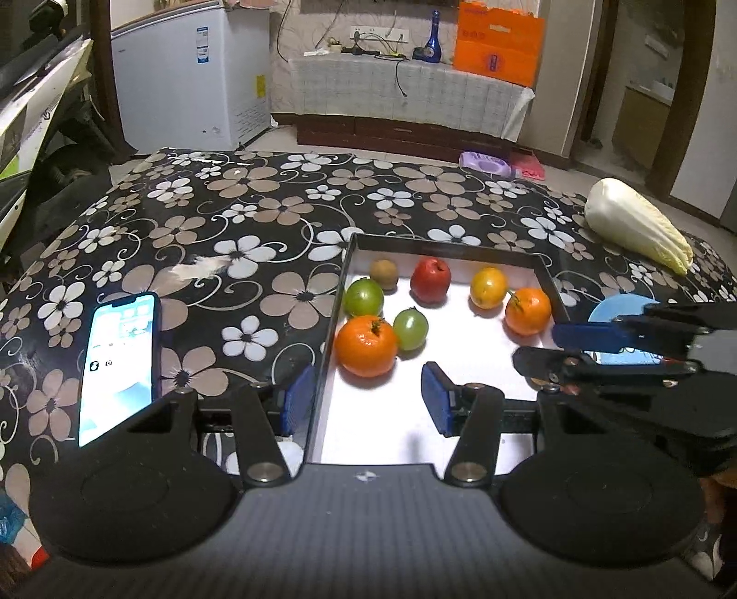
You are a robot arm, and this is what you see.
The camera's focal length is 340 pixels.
Input: ok so the smaller orange at [527, 311] and the table at [258, 239], which one is further away from the camera in this shot
Reply in plain English.
Output: The table, it's more distant.
Input: What is the depth value of the red apple at [431, 279]? Reply in plain English.
Output: Close to 274 millimeters.
Input: what depth is the lit phone at [121, 359] at
Reply in plain English.
Output: The depth is 212 millimeters.
Input: What distance separates the green tomato at [364, 297] from the camera? Reply in plain English.
Output: The green tomato at [364, 297] sits about 256 millimeters away.
Input: How far away does the brown kiwi at [384, 273] sit from the point where this was shot? Reply in plain English.
Output: That's 290 millimeters.
Input: depth from camera for the black-rimmed tray at [546, 277]
Reply in plain English.
Output: It's roughly 272 millimeters from the lens.
